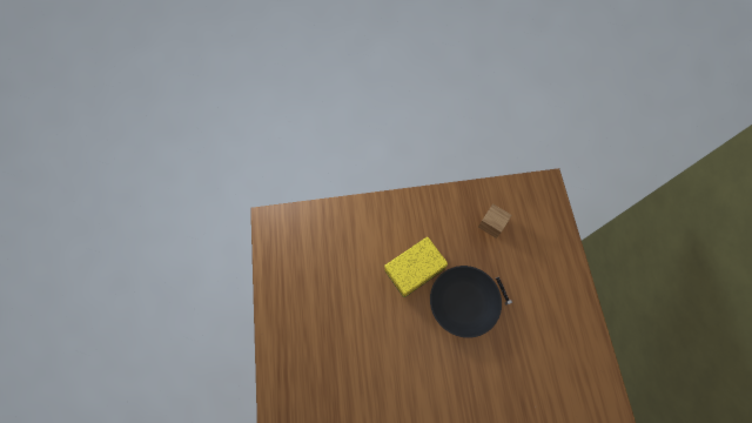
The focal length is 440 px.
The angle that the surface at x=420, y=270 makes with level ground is 0 deg.
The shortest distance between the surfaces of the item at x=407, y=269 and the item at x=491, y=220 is 9.9 centimetres.
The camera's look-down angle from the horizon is 70 deg.
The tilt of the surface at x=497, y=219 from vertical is 90 deg.
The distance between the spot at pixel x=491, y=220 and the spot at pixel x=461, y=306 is 16.5 centimetres.
